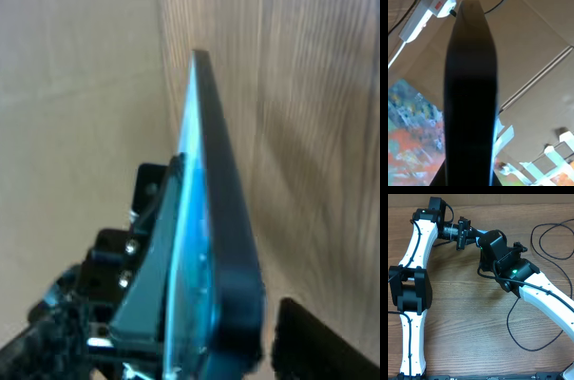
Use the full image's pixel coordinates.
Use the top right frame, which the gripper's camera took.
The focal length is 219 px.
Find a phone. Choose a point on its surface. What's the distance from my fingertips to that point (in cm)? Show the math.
Where the fingertips would meet: at (466, 168), depth ≈ 9.5 cm
Phone: at (469, 91), depth ≈ 4.8 cm
Forward = object depth - fingertip depth = 4.8 - 9.5 = -4.7 cm
Right of the fingertips ≈ 0.1 cm
Down from the fingertips ≈ -3.4 cm
Distance = sqrt(forward^2 + right^2 + down^2) = sqrt((-4.7)^2 + 0.1^2 + (-3.4)^2) = 5.8 cm
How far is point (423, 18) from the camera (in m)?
0.485
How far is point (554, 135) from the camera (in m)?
0.996
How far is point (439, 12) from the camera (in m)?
0.452
